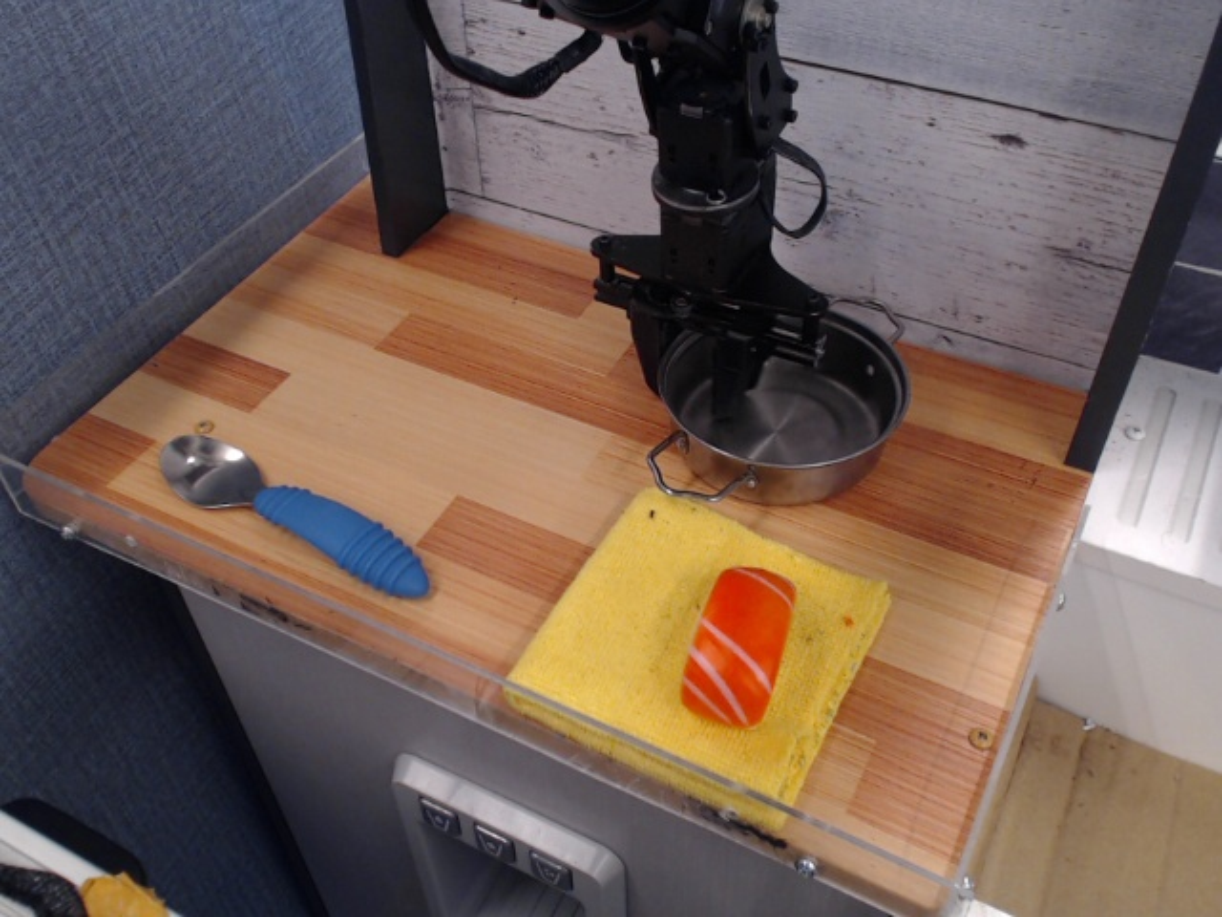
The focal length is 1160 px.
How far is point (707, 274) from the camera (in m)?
0.45
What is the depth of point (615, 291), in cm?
49.3
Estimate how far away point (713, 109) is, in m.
0.40
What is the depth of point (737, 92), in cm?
40.8
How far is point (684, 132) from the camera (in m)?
0.41
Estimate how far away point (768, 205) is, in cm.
46.6
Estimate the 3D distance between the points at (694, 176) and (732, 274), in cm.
4.7
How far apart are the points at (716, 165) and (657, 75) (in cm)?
4.1
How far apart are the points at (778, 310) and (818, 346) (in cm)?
2.7
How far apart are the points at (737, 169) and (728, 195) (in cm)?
1.0
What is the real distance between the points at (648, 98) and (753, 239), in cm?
7.8
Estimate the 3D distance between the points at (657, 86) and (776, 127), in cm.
4.6
